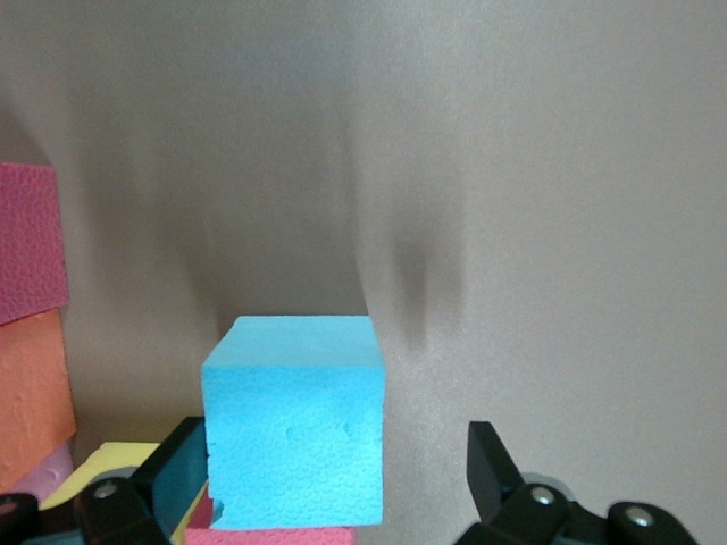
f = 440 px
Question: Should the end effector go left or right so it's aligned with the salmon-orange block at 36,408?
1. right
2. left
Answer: 2

